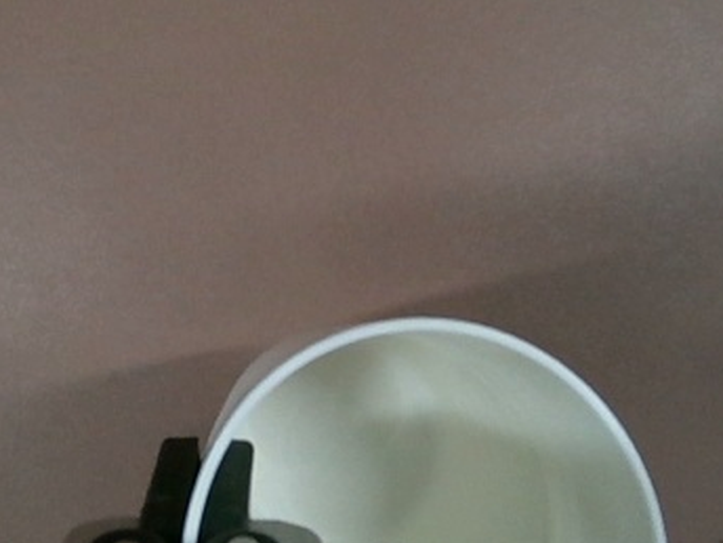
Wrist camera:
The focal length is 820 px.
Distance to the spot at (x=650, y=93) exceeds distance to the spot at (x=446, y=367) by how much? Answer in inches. My estimate is 1.6in.
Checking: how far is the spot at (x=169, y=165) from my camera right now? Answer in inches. Somewhere near 9.5in.
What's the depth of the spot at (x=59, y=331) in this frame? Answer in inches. Roughly 9.4in from the viewpoint.
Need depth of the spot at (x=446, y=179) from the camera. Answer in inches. Its depth is about 9.8in.
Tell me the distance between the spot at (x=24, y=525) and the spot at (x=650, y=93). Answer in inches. ~9.0in
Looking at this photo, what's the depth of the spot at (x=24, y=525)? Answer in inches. The depth is 9.5in.
